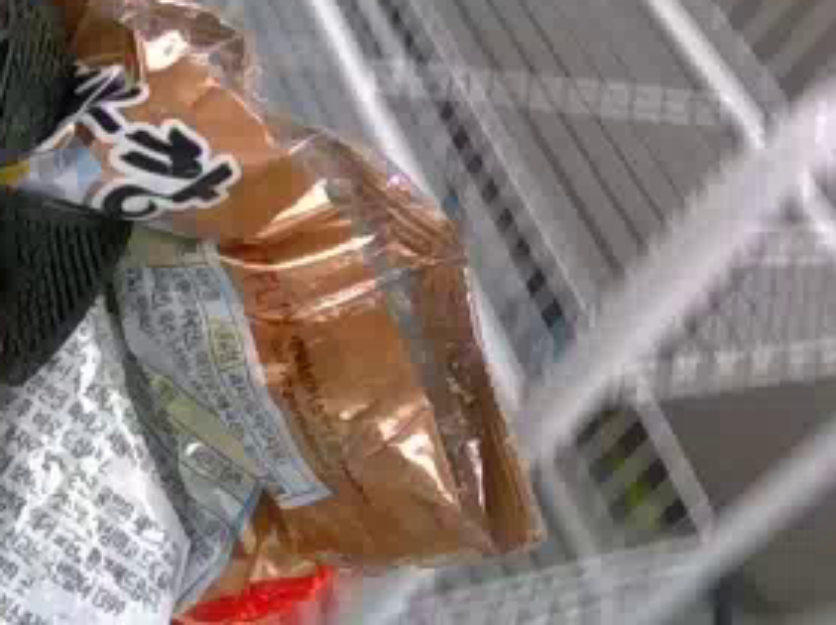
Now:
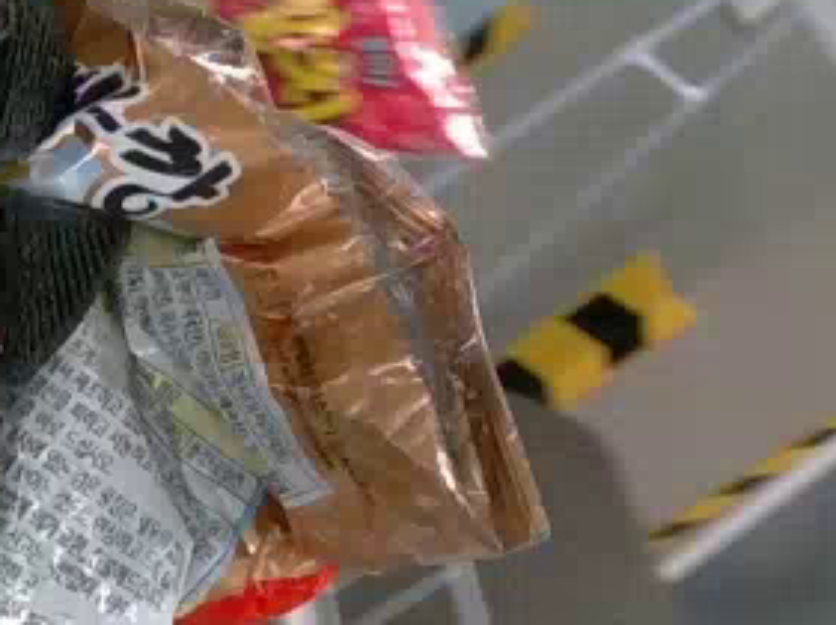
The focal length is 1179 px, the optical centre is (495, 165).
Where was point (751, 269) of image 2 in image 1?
out of view
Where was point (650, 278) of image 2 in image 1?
out of view
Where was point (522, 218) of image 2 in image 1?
out of view
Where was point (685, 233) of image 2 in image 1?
out of view
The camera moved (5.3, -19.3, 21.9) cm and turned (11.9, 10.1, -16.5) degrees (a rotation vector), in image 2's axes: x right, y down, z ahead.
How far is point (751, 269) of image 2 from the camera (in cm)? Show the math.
Same point in image 1: out of view, so can't triangulate
Depth by eye ≈ 169.4 cm
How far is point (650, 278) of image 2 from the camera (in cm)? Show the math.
Same point in image 1: out of view, so can't triangulate
Depth by eye ≈ 173.5 cm
